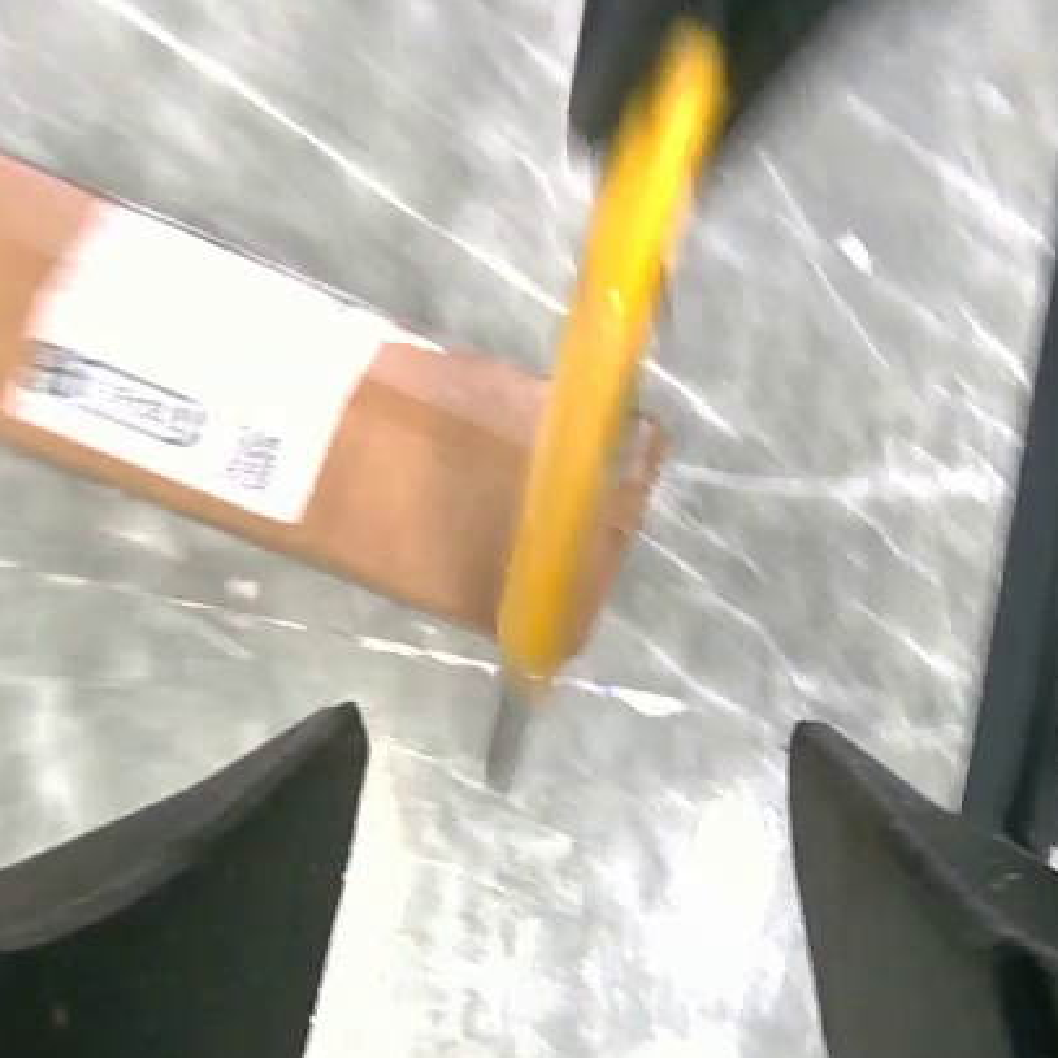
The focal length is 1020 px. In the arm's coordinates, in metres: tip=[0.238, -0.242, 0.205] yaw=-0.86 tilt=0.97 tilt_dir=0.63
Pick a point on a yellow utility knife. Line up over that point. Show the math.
Yellow utility knife: pixel (674, 120)
Going straight down, the gripper lands at: (536, 721)
Error right in the image ~ 0.012 m
Error up in the image ~ 0.087 m
Image right, in the arm's axes = (cos(yaw), sin(yaw)) = (cos(-0.86), sin(-0.86)) = (0.652, -0.758)
Image up, in the arm's axes = (-sin(yaw), cos(yaw)) = (0.758, 0.652)
Move = error right * image right + error up * image up = 0.012 * (0.652, -0.758) + 0.087 * (0.758, 0.652) = (0.074, 0.048) m
New position = tip + move = (0.238, -0.242) + (0.074, 0.048) = (0.312, -0.194) m
Distance to move = sqrt(0.074**2 + 0.048**2) = 0.088 m
Lined up before moving (within 0.02 m)? 0.088 >= 0.02, so no
